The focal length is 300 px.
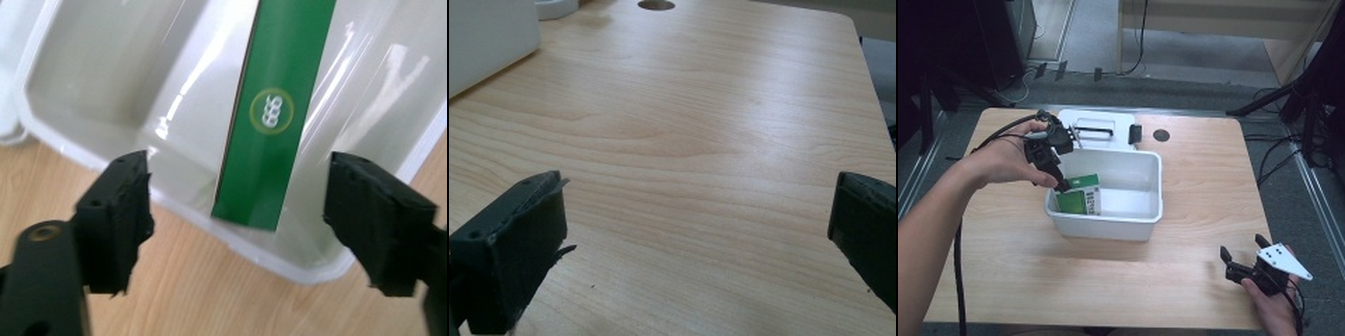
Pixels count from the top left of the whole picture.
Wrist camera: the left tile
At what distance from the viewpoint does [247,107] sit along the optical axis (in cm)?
13.1

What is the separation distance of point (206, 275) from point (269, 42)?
0.700 feet

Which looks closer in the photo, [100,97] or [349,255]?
[349,255]

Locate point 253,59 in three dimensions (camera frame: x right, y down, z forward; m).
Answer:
(0.012, -0.046, 0.128)

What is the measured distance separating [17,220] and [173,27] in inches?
8.96

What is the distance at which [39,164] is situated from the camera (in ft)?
0.877

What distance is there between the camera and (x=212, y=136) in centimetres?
26.1

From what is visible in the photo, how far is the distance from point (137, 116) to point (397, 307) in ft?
0.930

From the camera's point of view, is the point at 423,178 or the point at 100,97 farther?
the point at 423,178

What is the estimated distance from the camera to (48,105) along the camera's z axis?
14.7 cm

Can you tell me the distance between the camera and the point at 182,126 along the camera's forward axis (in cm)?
26.1

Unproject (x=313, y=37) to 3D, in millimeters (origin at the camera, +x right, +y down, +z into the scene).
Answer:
(37, -54, 125)

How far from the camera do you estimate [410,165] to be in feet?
0.448

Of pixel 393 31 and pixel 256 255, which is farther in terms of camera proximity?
pixel 393 31

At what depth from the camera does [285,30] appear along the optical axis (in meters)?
0.125

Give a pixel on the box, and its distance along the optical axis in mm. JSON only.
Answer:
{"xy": [275, 111], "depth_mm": 131}

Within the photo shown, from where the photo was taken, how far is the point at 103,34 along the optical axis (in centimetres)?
18.0

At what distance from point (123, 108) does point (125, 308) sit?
18.5 cm
